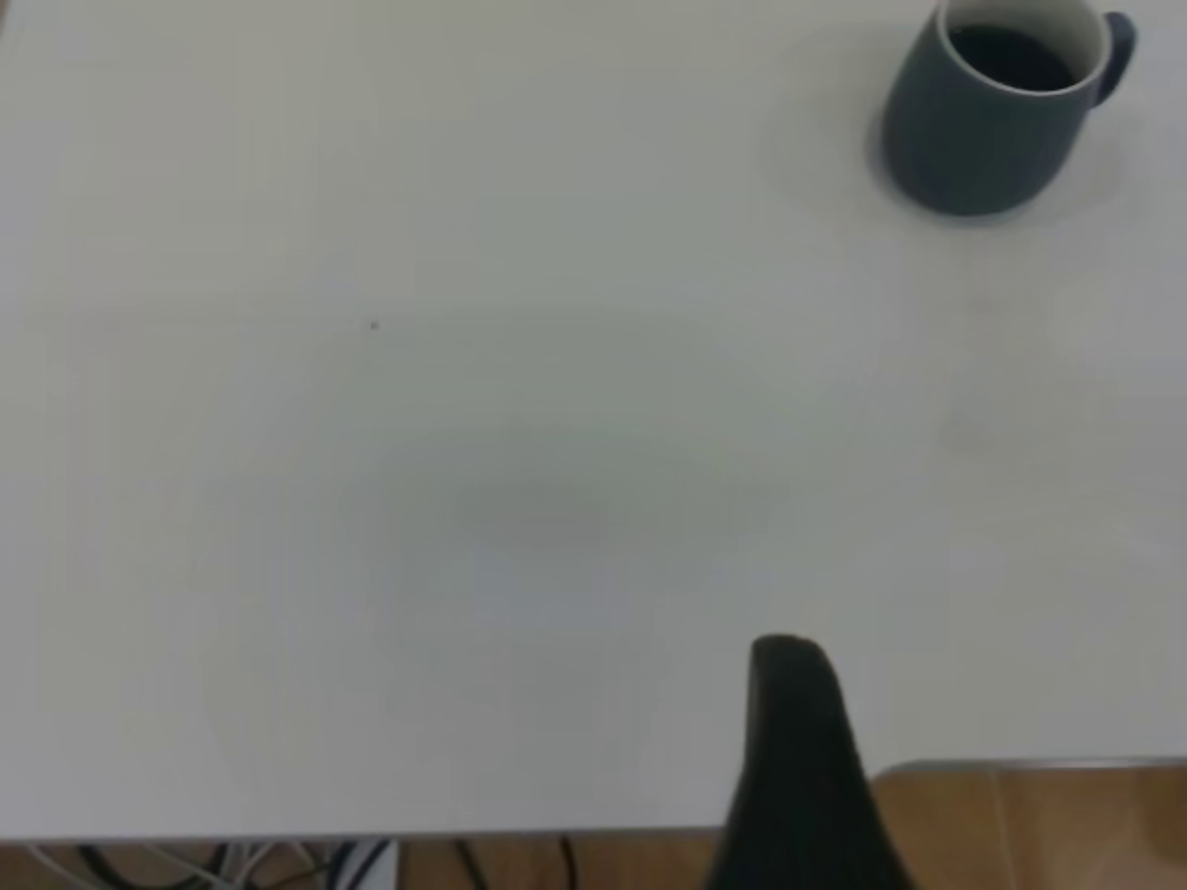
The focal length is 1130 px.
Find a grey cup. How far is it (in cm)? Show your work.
Position in the image: (974, 139)
Edges: (910, 49), (1075, 139)
Span in pixels = √((1075 − 910)² + (139 − 49)²) = 188 px
Actual span ≈ 8.9 cm
Distance from the camera = focal length × actual span / span in pixels = 1130 × 8.9 / 188 = 53.5 cm
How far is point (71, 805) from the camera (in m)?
0.459
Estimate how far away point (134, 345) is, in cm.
55.1
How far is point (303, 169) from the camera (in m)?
0.599
